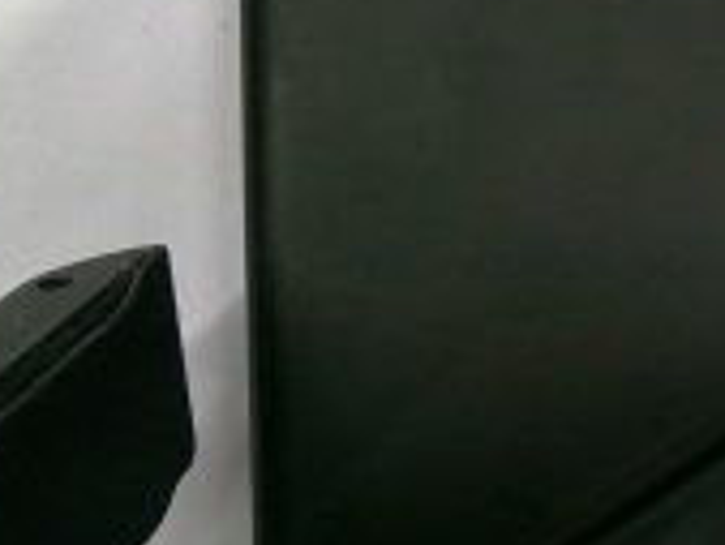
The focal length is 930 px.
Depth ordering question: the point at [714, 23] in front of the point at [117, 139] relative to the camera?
Yes.
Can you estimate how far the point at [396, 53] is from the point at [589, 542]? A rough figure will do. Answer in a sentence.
The real-world distance between the point at [589, 542] and the point at [396, 53] is approximately 5 centimeters.
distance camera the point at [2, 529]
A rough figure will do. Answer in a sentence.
From the lens, the point at [2, 529] is about 7 centimeters away.
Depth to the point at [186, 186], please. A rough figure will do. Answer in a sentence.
As far as I can tell, the point at [186, 186] is 11 centimeters from the camera.
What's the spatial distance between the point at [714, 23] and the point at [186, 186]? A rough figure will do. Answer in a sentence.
The real-world distance between the point at [714, 23] and the point at [186, 186] is approximately 6 centimeters.
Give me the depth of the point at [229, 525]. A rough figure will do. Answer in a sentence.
Relative to the camera, the point at [229, 525] sits at a depth of 11 centimeters.
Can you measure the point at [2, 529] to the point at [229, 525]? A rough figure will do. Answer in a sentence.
The distance separating the point at [2, 529] and the point at [229, 525] is roughly 5 centimeters.
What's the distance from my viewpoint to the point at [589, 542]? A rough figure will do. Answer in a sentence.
The picture puts the point at [589, 542] at a depth of 10 centimeters.
